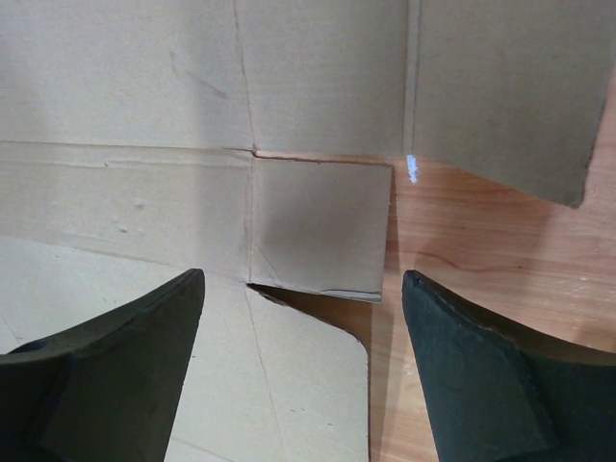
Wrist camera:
The z-distance from the camera to point x=315, y=166 is 148 mm.
Ranking point x=464, y=405 and point x=419, y=55 by depth, the farther comes out as point x=419, y=55.
The estimated depth of point x=403, y=417 from the camera is 191 mm.
Weighing point x=72, y=261 against point x=469, y=397 for camera distance, the nearer is point x=469, y=397.
From the viewpoint of this photo, point x=516, y=29 is 105 mm away.
As the crow flies, point x=315, y=166 to point x=469, y=397 is 95 mm.
Point x=72, y=261 and point x=419, y=55 are 233 mm apart.
